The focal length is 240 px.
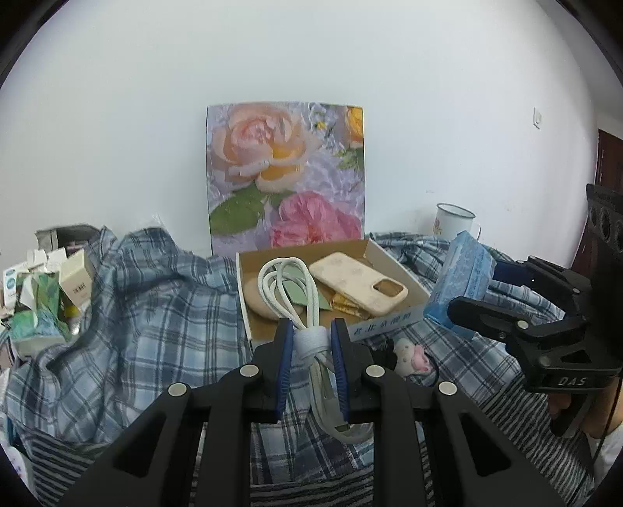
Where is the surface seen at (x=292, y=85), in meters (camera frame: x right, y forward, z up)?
(-0.036, 0.363, 0.338)

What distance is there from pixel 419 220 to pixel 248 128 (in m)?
0.487

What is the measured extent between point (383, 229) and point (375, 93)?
333 millimetres

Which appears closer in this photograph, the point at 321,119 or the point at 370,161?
the point at 321,119

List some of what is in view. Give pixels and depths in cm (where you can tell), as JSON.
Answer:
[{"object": "coiled white charging cable", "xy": [290, 291]}, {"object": "blue plaid cloth", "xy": [156, 312], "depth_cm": 25.2}, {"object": "floral panel", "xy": [286, 179], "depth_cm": 40.5}, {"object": "cardboard box", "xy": [397, 269], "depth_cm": 36.0}, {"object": "gold wrapper", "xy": [347, 304], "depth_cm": 31.5}]

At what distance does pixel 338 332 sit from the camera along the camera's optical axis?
10.8 centimetres

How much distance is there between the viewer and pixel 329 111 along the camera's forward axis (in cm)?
38.4

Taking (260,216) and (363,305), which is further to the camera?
(260,216)

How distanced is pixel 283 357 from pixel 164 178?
443 millimetres

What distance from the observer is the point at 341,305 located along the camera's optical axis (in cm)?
32.0

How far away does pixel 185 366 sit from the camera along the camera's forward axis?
0.735ft

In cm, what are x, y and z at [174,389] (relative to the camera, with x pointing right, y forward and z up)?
(-4.5, 6.1, -4.1)

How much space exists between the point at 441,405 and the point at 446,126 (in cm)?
67.1

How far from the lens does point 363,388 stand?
0.242ft

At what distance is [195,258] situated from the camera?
348mm

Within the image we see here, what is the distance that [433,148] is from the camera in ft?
1.664

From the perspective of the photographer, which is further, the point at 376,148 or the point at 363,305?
the point at 376,148

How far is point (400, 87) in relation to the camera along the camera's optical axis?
410 millimetres
